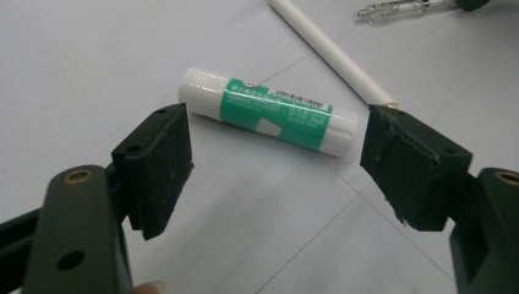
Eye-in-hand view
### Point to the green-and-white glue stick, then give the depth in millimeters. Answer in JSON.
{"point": [269, 110], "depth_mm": 137}

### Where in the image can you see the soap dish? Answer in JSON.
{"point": null}

